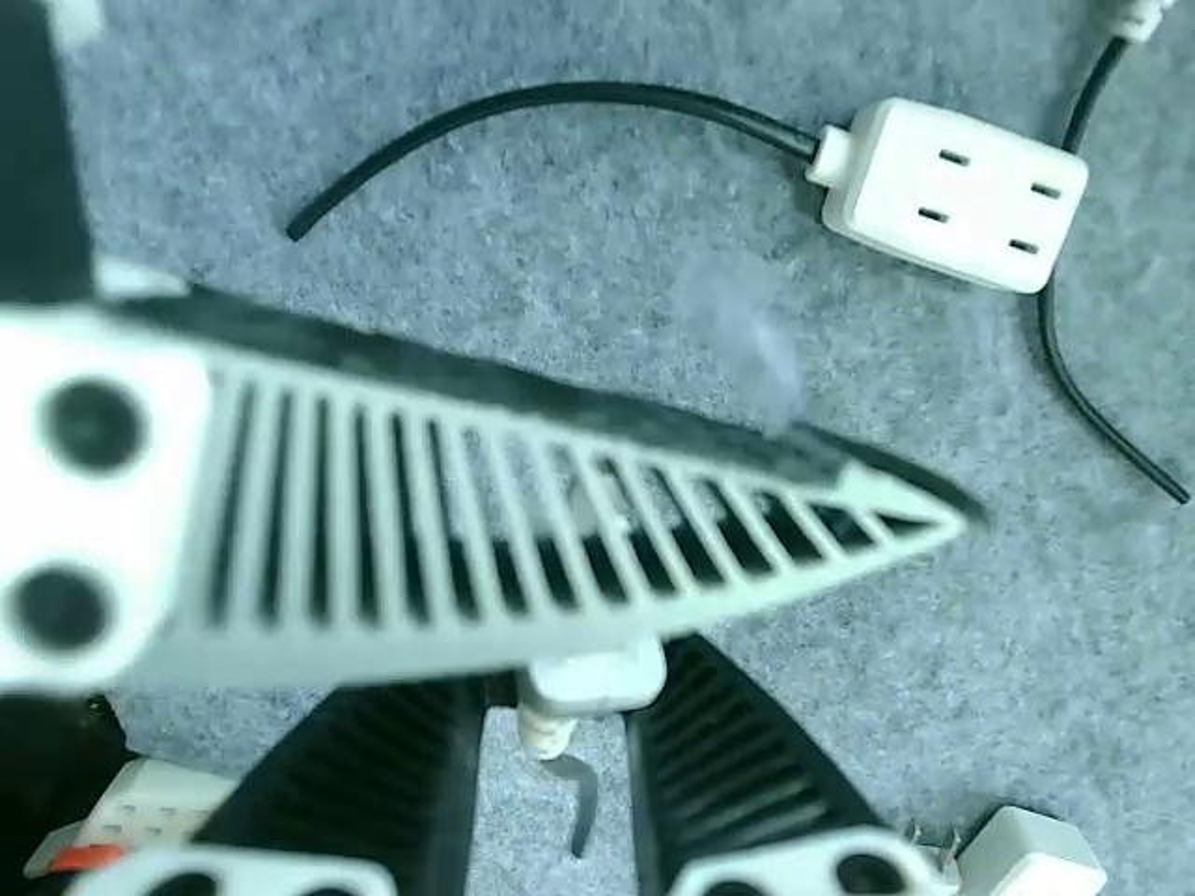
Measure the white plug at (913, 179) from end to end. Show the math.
Real size ≈ 5.6 cm
Edges: (820, 147), (1067, 233)
Apparent size = √((1067 - 820)² + (233 - 147)²) = 262 px
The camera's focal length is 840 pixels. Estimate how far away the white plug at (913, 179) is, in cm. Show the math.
Distance = focal length × real size / apparent size = 840 × 5.6 / 262 = 18.0 cm
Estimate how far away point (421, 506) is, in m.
0.06
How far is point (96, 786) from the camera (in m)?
0.24
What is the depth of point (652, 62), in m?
0.18
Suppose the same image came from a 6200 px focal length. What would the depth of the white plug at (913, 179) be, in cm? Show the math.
Distance = focal length × real size / apparent size = 6200 × 5.6 / 262 = 132.5 cm
